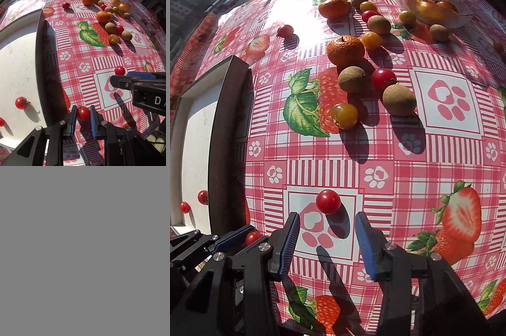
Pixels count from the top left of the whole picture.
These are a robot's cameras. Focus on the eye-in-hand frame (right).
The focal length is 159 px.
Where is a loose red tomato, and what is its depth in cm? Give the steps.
Pixel: (327, 201)
Edge pixels: (319, 193), (337, 210)
Apparent span = sqrt((337 - 319)^2 + (210 - 193)^2) = 25 px
Actual span ≈ 2.0 cm
Distance from the camera = focal length * actual span / apparent span = 159 * 2.0 / 25 = 12.7 cm
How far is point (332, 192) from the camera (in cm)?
12.6
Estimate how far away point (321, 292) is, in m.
0.141
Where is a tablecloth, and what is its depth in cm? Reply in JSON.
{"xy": [382, 154], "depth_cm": 12.5}
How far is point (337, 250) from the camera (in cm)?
13.6
